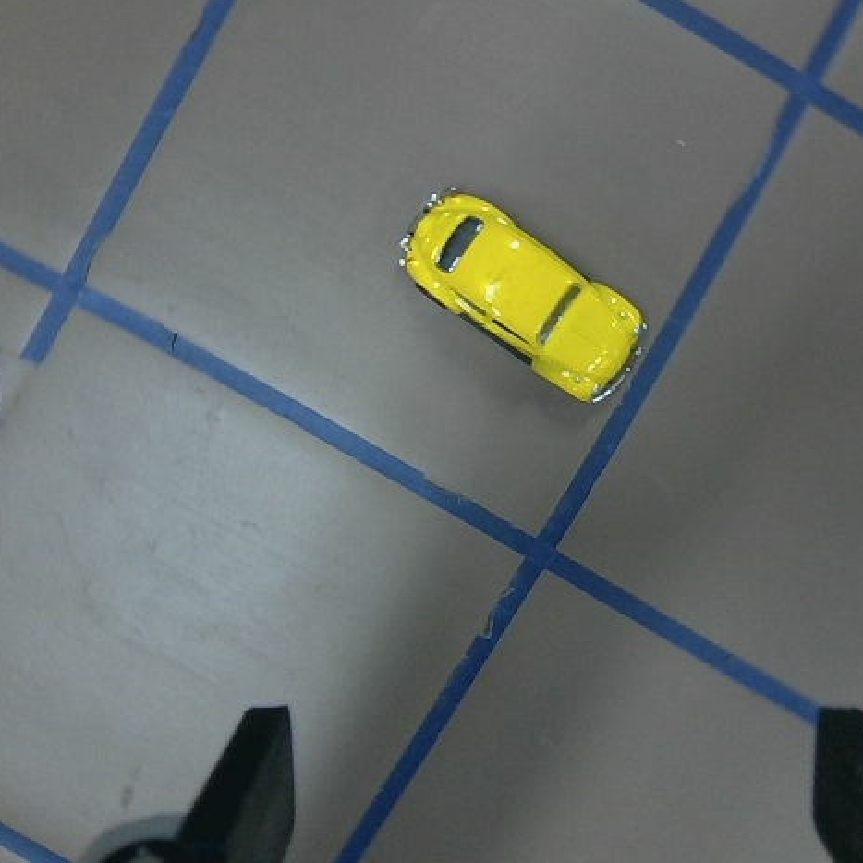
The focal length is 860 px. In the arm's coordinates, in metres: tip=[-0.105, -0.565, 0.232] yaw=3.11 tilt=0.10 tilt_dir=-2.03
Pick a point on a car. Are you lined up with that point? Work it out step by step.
Car: at (468, 257)
Going straight down, the gripper lands at: (491, 534)
Offset right in the image ≈ -0.009 m
Offset up in the image ≈ 0.121 m
Image right, in the arm's axes = (cos(yaw), sin(yaw)) = (cos(3.11), sin(3.11)) = (-1.000, 0.032)
Image up, in the arm's axes = (-sin(yaw), cos(yaw)) = (-0.032, -1.000)
Move = offset right × image right + offset up × image up = -0.009 × (-1.000, 0.032) + 0.121 × (-0.032, -1.000) = (0.005, -0.121) m
New position = tip + move = (-0.105, -0.565) + (0.005, -0.121) = (-0.100, -0.686) m
Length of the move = √(0.005² + (-0.121)²) = 0.121 m
Lined up (within 0.02 m)? 0.121 ≥ 0.02, so no
